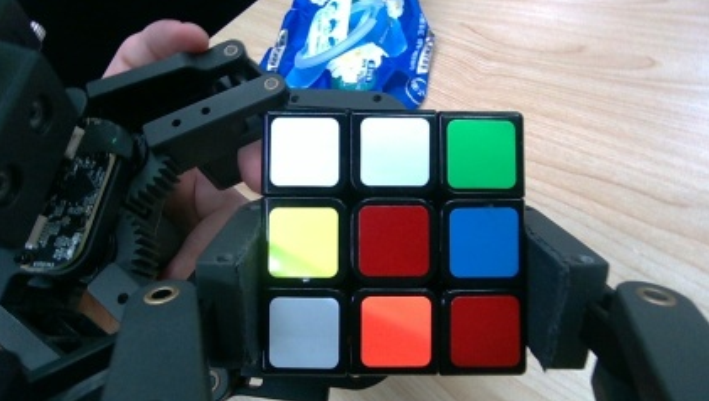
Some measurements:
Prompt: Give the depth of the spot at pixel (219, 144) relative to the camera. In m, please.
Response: 0.127 metres

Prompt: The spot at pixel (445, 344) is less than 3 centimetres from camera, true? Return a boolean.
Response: False

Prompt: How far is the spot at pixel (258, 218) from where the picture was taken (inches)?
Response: 3.3 inches

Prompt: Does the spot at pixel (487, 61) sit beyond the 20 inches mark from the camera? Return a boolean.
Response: False

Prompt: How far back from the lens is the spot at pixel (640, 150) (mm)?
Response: 199 millimetres

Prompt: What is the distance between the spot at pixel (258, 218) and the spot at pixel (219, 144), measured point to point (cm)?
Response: 5.4 centimetres

